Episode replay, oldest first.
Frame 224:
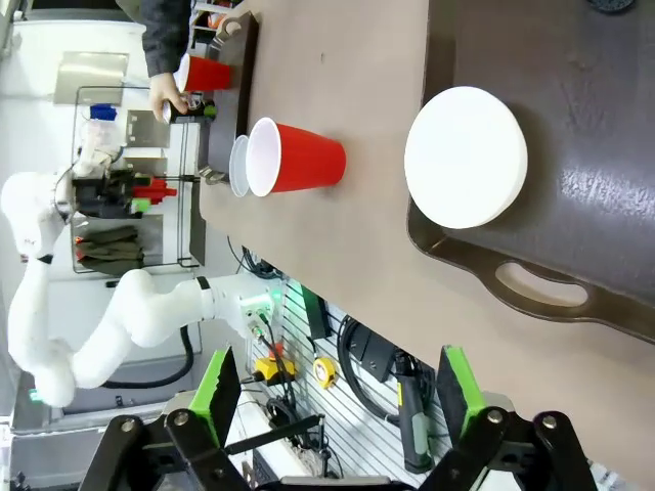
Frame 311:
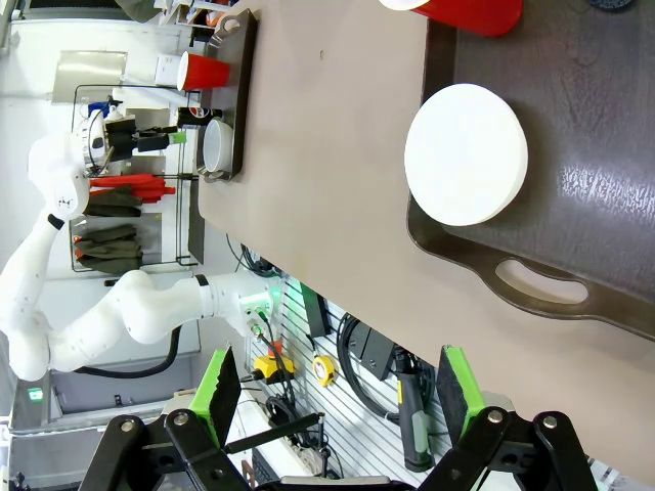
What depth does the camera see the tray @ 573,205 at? About 246 mm
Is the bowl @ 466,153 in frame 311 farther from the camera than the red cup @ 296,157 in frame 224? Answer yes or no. No
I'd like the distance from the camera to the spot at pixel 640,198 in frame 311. About 198 mm
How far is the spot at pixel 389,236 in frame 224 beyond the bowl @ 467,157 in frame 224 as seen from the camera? About 161 mm
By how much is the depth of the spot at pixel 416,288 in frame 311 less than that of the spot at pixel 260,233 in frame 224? 314 mm
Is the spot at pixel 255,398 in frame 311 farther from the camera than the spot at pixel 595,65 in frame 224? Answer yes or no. Yes
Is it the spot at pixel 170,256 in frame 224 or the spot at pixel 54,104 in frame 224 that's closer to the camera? The spot at pixel 54,104 in frame 224
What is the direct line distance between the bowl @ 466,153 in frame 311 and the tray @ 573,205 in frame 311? About 97 mm
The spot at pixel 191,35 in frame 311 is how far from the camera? About 3148 mm
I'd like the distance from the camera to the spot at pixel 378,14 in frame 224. About 407 mm
